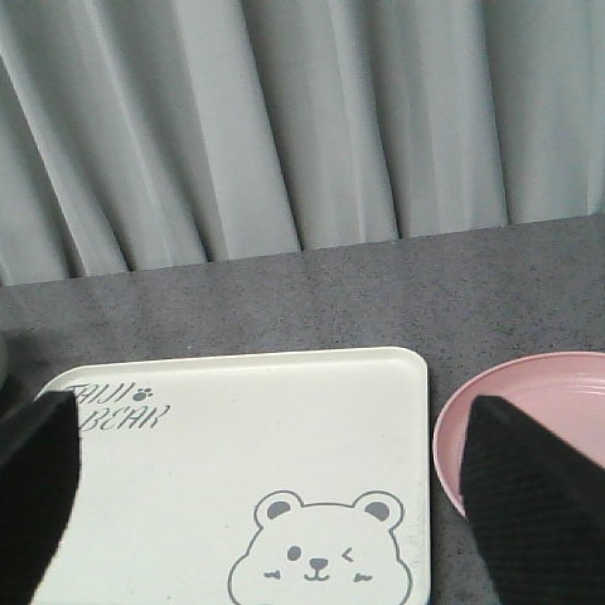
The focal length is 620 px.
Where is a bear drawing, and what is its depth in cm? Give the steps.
Location: (332, 553)
Edge pixels: (248, 548), (397, 548)
Span in the image = 397 - 248 = 149 px
Physical span ≈ 9.9 cm
Distance from the camera = focal length · physical span / span in the image = 620 · 9.9 / 149 = 41.2 cm
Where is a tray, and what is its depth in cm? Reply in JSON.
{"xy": [247, 479], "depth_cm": 47.8}
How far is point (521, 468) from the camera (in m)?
0.10
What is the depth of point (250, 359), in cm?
60.4
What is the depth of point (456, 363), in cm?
54.8
